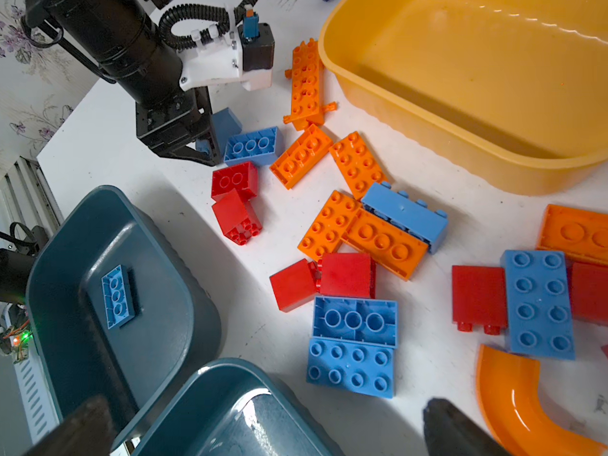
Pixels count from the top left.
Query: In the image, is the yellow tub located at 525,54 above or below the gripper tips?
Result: above
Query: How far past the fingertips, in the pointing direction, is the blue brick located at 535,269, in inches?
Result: 4.6 inches
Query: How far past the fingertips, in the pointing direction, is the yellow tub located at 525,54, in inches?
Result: 9.7 inches
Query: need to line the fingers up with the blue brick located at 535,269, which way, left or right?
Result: right
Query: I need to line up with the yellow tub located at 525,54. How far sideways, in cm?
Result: right: 22.8 centimeters
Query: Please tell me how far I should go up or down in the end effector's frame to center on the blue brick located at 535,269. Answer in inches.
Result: down: 1.2 inches
